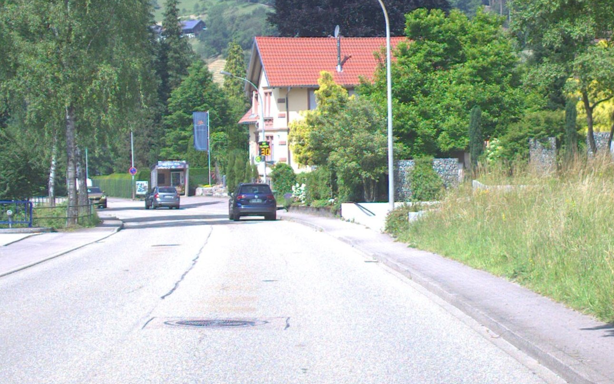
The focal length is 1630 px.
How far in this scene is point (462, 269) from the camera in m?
25.6

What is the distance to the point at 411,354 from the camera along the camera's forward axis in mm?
14241

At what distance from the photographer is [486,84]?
71.9m

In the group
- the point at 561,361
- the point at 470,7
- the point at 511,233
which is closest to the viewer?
the point at 561,361

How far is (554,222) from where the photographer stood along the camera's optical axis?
22746 millimetres

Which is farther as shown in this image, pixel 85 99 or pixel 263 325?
pixel 85 99

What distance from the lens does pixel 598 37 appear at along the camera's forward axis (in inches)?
1552

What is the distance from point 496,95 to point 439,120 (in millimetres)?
2733

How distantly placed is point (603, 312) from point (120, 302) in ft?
22.3

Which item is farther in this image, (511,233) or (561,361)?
(511,233)

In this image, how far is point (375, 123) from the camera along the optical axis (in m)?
63.5

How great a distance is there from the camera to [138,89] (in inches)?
2403

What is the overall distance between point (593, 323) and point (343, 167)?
5672cm

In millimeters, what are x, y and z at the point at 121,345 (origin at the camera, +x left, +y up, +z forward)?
(1700, -1405, 15008)

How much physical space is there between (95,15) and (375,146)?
1199cm

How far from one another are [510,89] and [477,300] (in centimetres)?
5364

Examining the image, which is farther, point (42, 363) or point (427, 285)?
point (427, 285)

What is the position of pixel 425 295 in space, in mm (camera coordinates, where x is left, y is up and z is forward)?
(-1590, -1378, 21814)

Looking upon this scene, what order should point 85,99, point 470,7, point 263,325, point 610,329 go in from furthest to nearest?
1. point 470,7
2. point 85,99
3. point 263,325
4. point 610,329

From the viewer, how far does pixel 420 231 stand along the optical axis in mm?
39970

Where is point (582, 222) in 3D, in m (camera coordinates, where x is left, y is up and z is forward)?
(-3.57, -0.39, 21.06)

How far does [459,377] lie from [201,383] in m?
2.01

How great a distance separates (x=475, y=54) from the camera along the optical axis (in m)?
74.3
